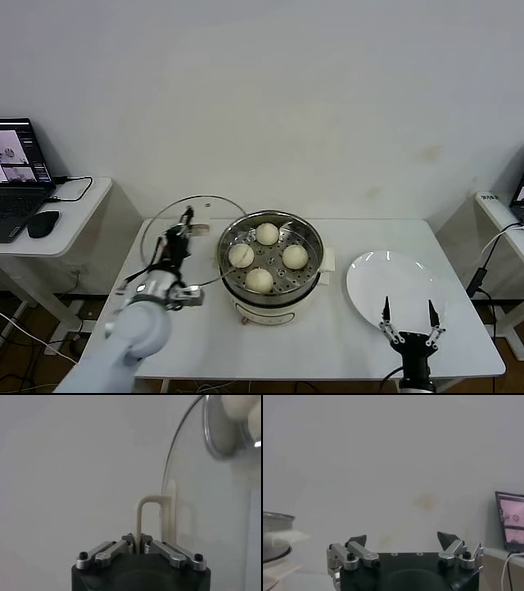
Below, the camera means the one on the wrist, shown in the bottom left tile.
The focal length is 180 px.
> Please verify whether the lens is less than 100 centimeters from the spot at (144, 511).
Yes.
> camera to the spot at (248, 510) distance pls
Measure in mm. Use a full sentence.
The camera sees the spot at (248, 510) at a depth of 531 millimeters.
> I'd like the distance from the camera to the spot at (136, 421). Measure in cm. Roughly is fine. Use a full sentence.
The depth of the spot at (136, 421) is 57 centimeters.
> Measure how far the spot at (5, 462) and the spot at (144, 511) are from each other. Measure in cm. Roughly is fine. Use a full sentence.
Measured point to point, the spot at (5, 462) and the spot at (144, 511) are 50 centimeters apart.
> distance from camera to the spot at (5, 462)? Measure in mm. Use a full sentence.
The spot at (5, 462) has a depth from the camera of 589 millimeters.
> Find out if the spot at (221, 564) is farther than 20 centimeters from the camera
Yes.
